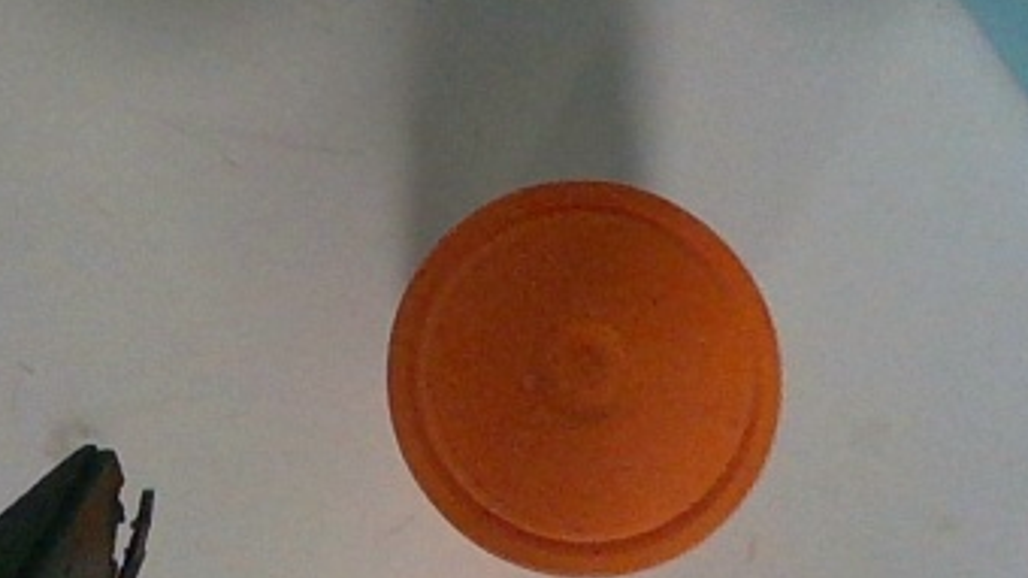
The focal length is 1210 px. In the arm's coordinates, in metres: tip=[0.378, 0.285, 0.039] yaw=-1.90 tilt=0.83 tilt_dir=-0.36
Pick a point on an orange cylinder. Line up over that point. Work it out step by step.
Orange cylinder: pixel (585, 376)
Spot straight below the gripper: (523, 482)
Offset right in the image ≈ 0.007 m
Offset up in the image ≈ 0.012 m
Image right, in the arm's axes = (cos(yaw), sin(yaw)) = (cos(-1.90), sin(-1.90)) = (-0.323, -0.946)
Image up, in the arm's axes = (-sin(yaw), cos(yaw)) = (0.946, -0.323)
Move = offset right * image right + offset up * image up = 0.007 * (-0.323, -0.946) + 0.012 * (0.946, -0.323) = (0.009, -0.010) m
New position = tip + move = (0.378, 0.285) + (0.009, -0.010) = (0.387, 0.275) m
Distance to move = sqrt(0.009^2 + (-0.010)^2) = 0.013 m
Lined up before the move (within 0.02 m)? 0.013 < 0.02, so yes
